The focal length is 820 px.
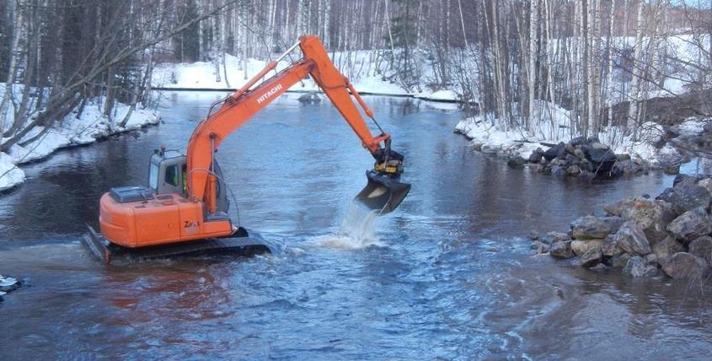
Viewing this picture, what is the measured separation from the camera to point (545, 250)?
44.8 feet

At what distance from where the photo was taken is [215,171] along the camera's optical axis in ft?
41.9

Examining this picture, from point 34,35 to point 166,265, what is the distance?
11719mm

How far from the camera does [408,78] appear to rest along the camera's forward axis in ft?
209

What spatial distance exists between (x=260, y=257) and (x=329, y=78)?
3044 millimetres

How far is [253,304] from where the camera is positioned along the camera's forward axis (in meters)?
10.6

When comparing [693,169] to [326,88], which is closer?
[326,88]

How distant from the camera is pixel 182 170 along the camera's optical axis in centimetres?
1283

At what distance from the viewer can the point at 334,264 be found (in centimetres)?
1271

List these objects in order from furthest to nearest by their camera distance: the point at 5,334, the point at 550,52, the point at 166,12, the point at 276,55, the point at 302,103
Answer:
1. the point at 276,55
2. the point at 302,103
3. the point at 550,52
4. the point at 166,12
5. the point at 5,334

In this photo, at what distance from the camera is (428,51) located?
6529 centimetres

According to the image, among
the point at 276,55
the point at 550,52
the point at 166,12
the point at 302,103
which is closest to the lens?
the point at 166,12

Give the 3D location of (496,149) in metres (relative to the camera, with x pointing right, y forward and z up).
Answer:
(4.83, 28.39, 1.06)

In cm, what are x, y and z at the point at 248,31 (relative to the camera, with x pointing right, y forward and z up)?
(-834, 6370, 1159)

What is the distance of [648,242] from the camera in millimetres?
12870

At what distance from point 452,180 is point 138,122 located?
673 inches

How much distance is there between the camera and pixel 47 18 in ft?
74.5

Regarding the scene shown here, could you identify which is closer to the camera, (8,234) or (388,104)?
(8,234)

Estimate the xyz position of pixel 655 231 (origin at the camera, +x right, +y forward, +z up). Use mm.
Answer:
(4719, 13155, -803)

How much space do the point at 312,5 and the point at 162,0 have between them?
41.7 metres

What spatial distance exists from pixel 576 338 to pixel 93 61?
655 inches

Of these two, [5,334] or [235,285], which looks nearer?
[5,334]

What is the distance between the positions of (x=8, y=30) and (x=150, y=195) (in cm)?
1201
